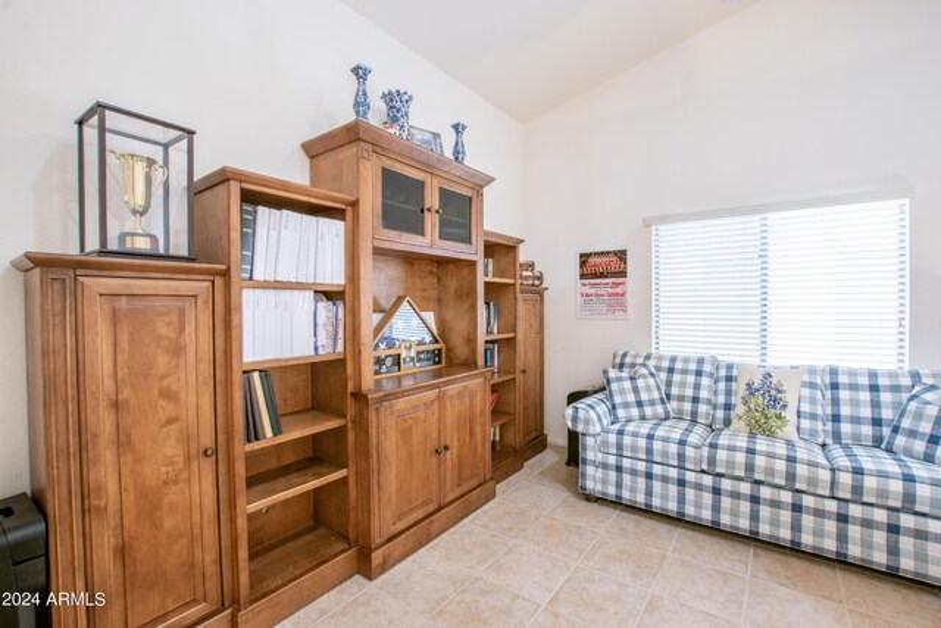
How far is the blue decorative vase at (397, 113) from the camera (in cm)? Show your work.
Edges: (399, 89), (400, 135)
True size ~ 25.9 cm
Apparent size = sqrt((400 - 399)**2 + (135 - 89)**2) = 46 px
Focal length ~ 420 px
Distance = focal length * true size / apparent size = 420 * 25.9 / 46 = 236.5 cm
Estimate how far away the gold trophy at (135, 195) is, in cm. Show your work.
Edges: (137, 153), (137, 252)
True size ~ 34.5 cm
Apparent size = 252 - 153 = 99 px
Distance = focal length * true size / apparent size = 420 * 34.5 / 99 = 146.4 cm
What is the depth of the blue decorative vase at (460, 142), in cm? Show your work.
Edges: (459, 121), (458, 162)
True size ~ 27.2 cm
Apparent size = sqrt((459 - 458)**2 + (162 - 121)**2) = 41 px
Distance = focal length * true size / apparent size = 420 * 27.2 / 41 = 278.6 cm
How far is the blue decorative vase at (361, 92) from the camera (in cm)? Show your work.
Edges: (361, 63), (361, 120)
True size ~ 29.0 cm
Apparent size = 120 - 63 = 57 px
Distance = focal length * true size / apparent size = 420 * 29.0 / 57 = 213.7 cm
